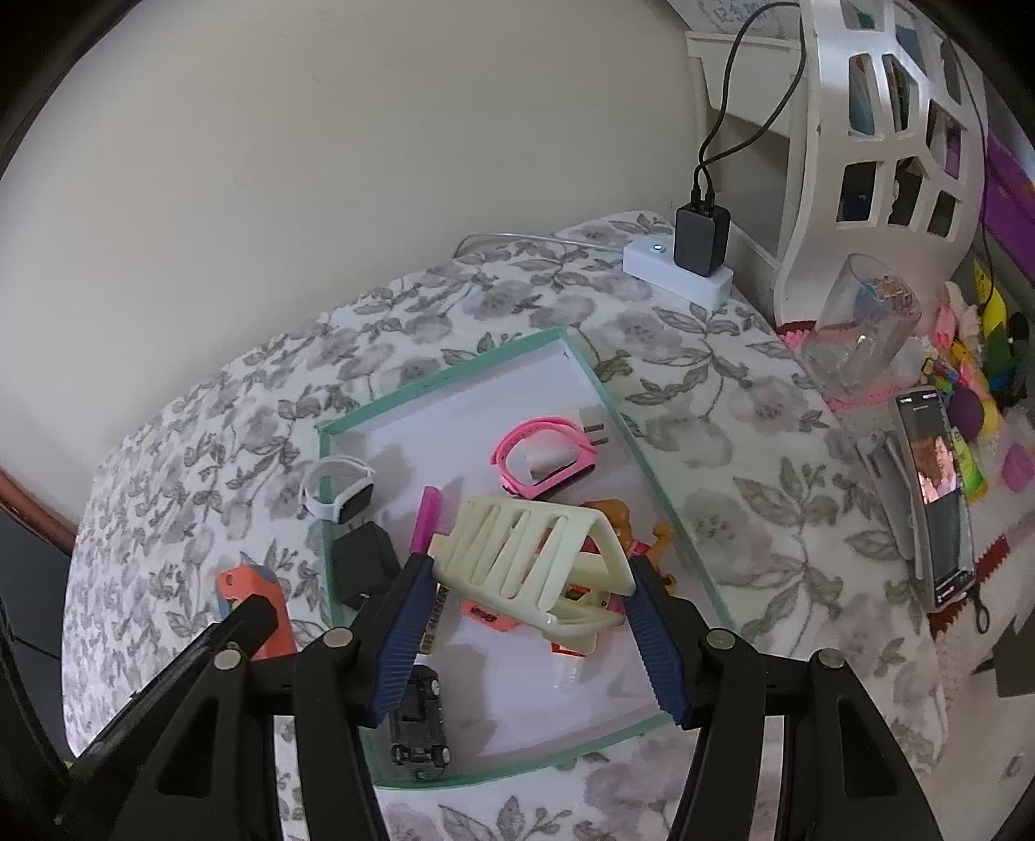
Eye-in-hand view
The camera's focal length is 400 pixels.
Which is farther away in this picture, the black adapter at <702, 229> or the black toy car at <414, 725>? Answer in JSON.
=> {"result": "black adapter"}
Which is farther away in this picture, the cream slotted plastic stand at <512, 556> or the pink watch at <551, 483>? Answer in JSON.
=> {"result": "pink watch"}
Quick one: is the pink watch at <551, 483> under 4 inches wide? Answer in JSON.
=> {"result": true}
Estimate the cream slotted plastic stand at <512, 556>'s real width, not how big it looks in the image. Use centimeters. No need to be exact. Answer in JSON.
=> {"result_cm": 3}
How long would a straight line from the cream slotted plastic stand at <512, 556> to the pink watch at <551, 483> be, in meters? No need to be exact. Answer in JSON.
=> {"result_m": 0.14}
